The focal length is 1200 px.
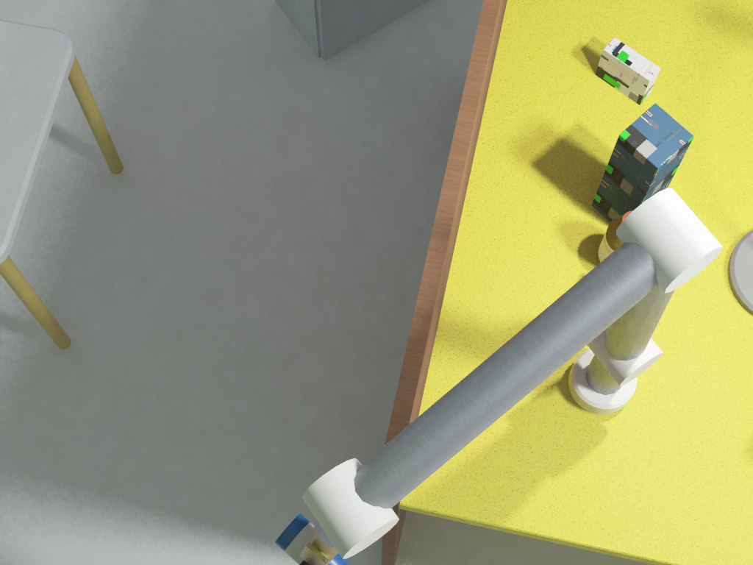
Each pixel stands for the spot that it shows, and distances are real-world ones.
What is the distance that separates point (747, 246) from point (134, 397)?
1167mm

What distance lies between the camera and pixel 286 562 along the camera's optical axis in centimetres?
215.0

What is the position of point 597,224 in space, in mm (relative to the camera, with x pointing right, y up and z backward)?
(317, 83, -1716)

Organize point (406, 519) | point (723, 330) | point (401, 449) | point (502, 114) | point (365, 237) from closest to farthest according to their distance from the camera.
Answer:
point (401, 449)
point (723, 330)
point (502, 114)
point (406, 519)
point (365, 237)

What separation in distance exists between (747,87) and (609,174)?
33.4 cm

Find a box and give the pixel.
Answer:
[627,70]

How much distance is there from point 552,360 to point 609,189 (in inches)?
23.14

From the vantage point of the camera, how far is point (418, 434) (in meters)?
1.143

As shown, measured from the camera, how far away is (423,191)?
241.8 centimetres

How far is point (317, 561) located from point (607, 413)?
502 millimetres

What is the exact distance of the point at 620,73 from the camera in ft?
5.763

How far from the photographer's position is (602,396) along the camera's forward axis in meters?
1.586

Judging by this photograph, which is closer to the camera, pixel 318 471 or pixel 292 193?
pixel 318 471

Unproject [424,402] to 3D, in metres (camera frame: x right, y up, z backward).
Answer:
(0.065, -0.162, -1.620)

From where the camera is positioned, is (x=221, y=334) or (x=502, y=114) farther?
(x=221, y=334)

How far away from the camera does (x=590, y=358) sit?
63.22 inches

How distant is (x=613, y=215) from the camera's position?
169.3cm

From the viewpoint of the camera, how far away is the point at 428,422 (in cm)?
114.3
